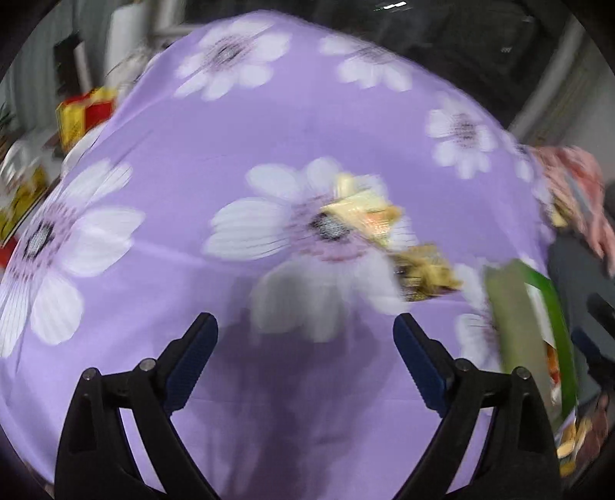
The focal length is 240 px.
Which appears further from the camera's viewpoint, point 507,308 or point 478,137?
point 478,137

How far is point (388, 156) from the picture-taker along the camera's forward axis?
39.9 centimetres

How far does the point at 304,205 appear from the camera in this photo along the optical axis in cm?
26.0

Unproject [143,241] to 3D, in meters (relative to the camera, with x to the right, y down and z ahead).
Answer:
(-0.144, -0.009, 0.169)

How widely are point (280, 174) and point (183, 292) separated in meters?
0.183

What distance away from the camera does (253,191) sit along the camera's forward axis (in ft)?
0.812

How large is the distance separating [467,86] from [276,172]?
1.346 meters

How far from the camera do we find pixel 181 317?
0.150 m

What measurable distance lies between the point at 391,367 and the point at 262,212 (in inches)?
7.61

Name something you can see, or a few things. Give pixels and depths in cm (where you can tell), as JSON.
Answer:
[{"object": "green-rimmed box", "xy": [527, 330]}, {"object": "purple flowered tablecloth", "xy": [230, 146], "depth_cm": 28.3}]

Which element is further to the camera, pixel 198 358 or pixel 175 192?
pixel 175 192

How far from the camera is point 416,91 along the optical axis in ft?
1.336

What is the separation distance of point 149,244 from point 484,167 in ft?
2.345

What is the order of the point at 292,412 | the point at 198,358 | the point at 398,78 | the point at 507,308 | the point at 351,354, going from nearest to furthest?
the point at 198,358 → the point at 292,412 → the point at 351,354 → the point at 507,308 → the point at 398,78

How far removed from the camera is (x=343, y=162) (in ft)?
1.121

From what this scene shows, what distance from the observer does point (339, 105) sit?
1.325ft

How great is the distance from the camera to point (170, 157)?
236mm

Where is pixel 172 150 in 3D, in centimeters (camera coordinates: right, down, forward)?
(-17.3, -13.0, 24.6)
